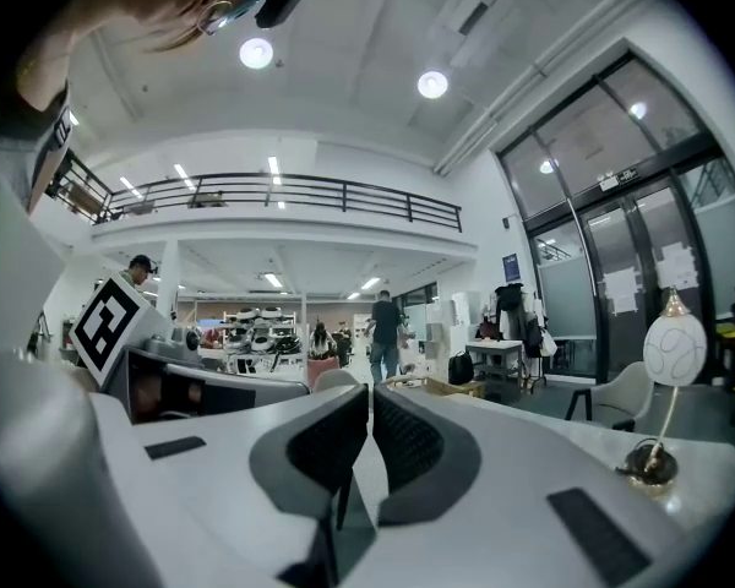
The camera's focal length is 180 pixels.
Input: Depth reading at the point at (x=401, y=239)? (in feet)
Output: 9.6 feet
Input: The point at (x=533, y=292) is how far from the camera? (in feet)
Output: 6.9 feet
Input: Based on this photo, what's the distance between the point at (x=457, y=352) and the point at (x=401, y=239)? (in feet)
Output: 7.7 feet
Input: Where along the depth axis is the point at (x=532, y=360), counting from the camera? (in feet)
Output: 6.8 feet
